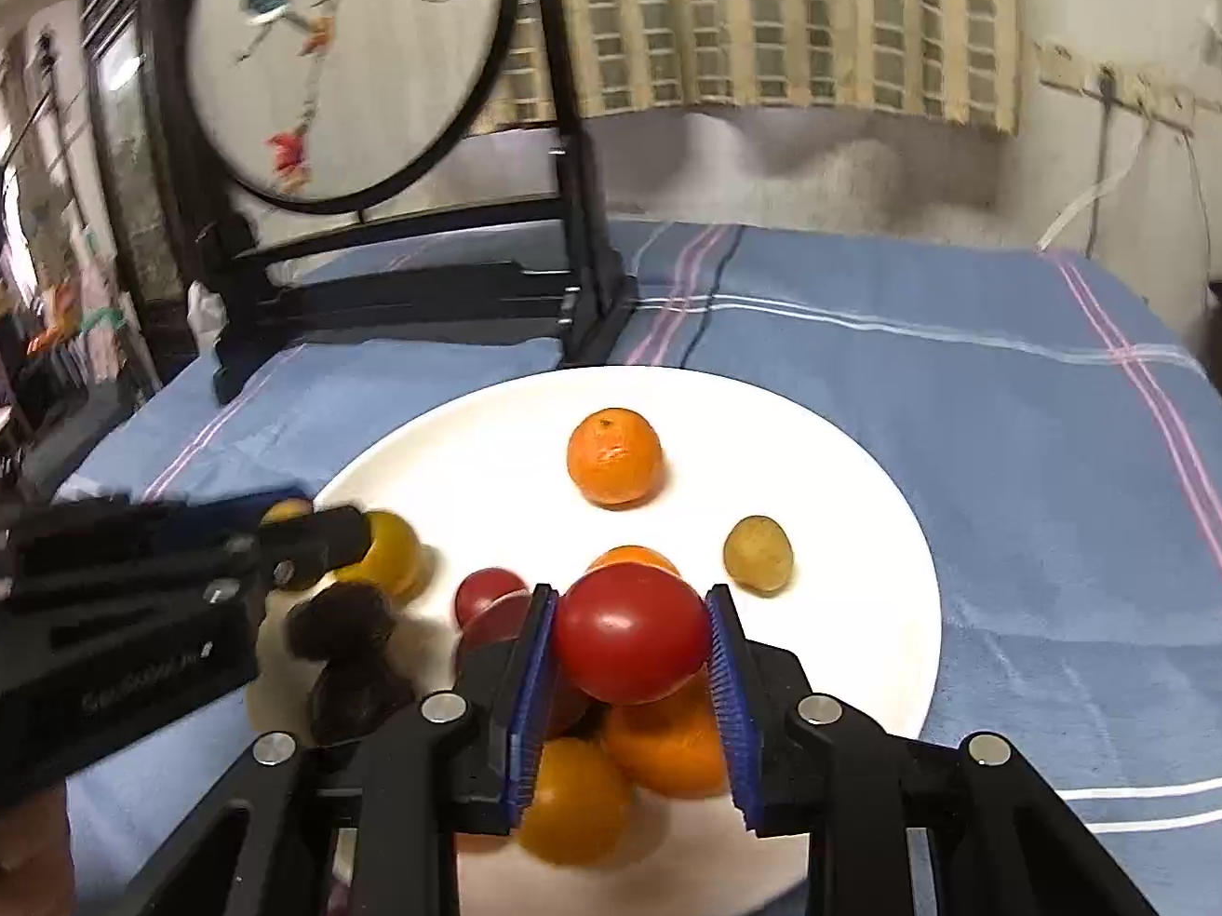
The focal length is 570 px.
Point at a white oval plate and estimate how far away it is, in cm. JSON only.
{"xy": [477, 475], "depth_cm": 27.4}
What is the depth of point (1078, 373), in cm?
29.1
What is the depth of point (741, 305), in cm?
40.1
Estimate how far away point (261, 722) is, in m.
0.149
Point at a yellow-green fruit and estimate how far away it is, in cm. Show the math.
Position in the image: (757, 551)
Opposite edges: (758, 516), (758, 593)
Size in the image = 593 - 516 = 77 px
True size ≈ 2.8 cm
Depth = focal length × true size / size in the image = 570 × 2.8 / 77 = 20.7 cm
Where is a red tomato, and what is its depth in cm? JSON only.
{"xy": [632, 630], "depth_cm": 10.3}
